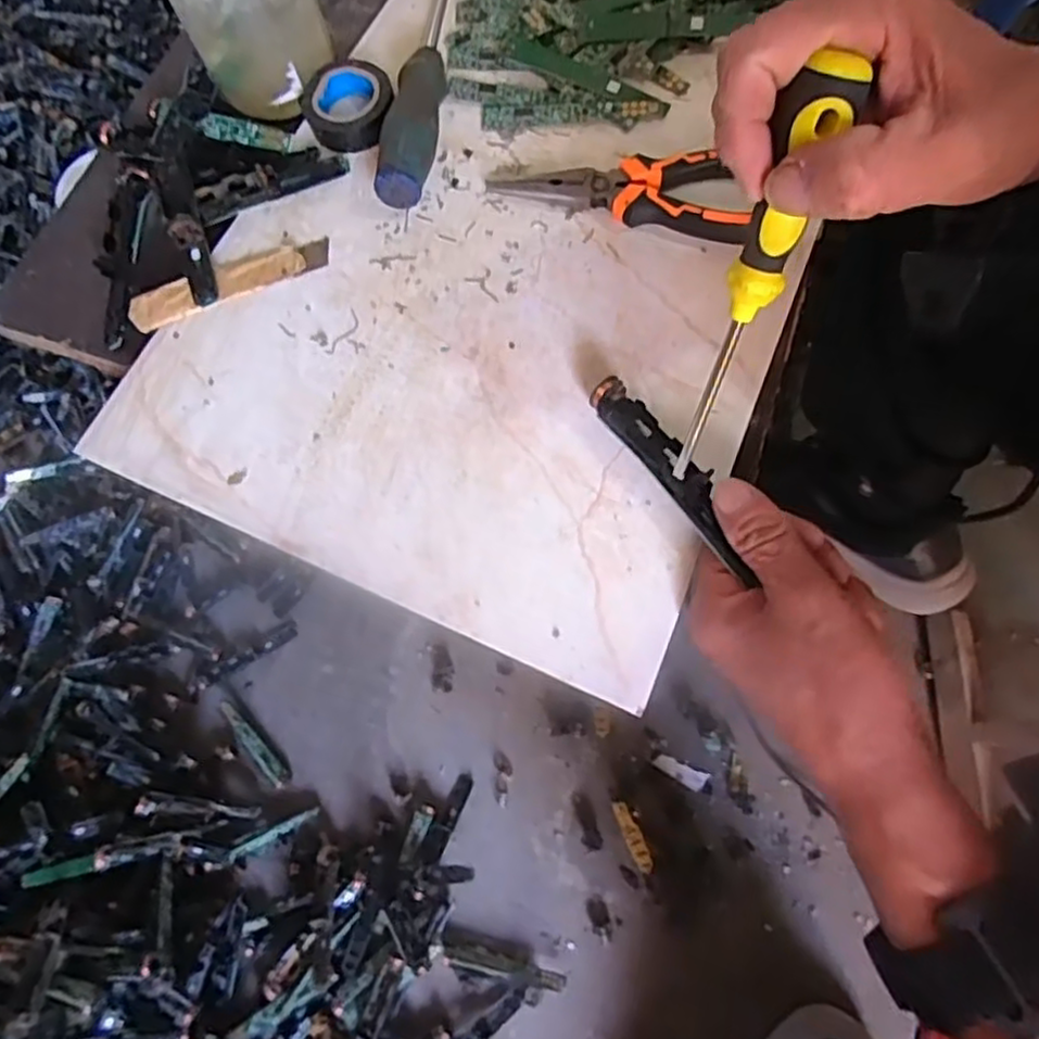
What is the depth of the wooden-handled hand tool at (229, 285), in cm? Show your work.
Opposite edges: (129, 319), (329, 243)
Physical size parallel to the image plane ≈ 11.6 cm
Apparent size = √((329 - 129)² + (319 - 243)²) = 214 px
Focal length ≈ 730 px
Distance from the camera = focal length · physical size / apparent size = 730 · 11.6 / 214 = 39.6 cm
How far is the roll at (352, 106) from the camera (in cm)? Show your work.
Opposite edges: (348, 60), (348, 153)
Physical size parallel to the image plane ≈ 5.4 cm
Apparent size = 153 - 60 = 93 px
Distance from the camera = focal length · physical size / apparent size = 730 · 5.4 / 93 = 42.4 cm
